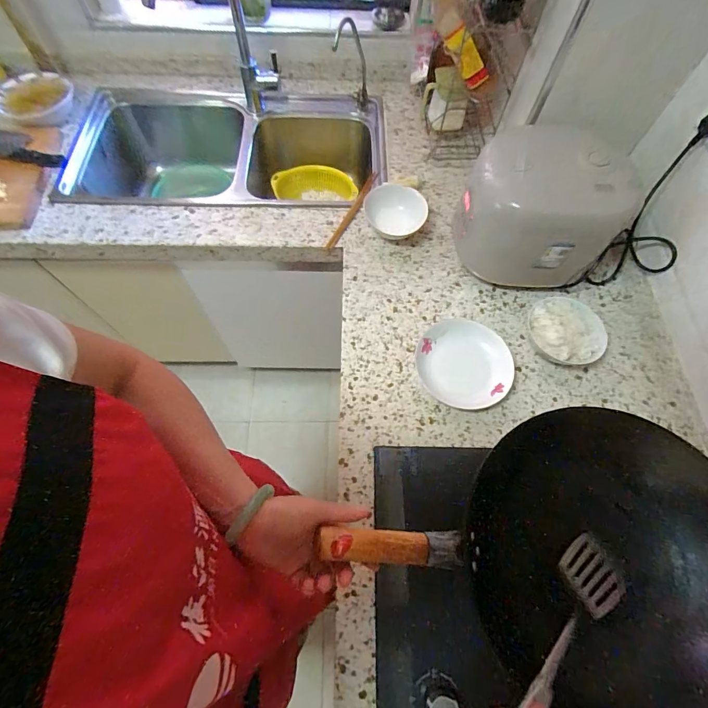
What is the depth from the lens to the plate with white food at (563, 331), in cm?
68.8
